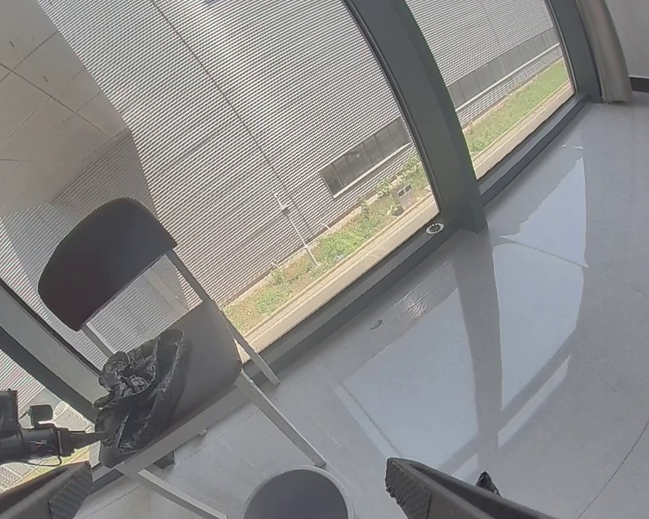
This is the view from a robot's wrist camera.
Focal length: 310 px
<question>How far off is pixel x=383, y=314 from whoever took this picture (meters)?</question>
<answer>1.099 m.</answer>
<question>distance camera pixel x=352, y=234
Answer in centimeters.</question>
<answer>117.2 cm.</answer>
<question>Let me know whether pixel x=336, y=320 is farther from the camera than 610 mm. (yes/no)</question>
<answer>Yes.</answer>
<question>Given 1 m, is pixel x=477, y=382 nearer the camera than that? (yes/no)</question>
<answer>Yes.</answer>
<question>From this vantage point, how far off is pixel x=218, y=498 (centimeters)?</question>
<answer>70.2 cm.</answer>
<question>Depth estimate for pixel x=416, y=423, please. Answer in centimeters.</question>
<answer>72.7 cm.</answer>
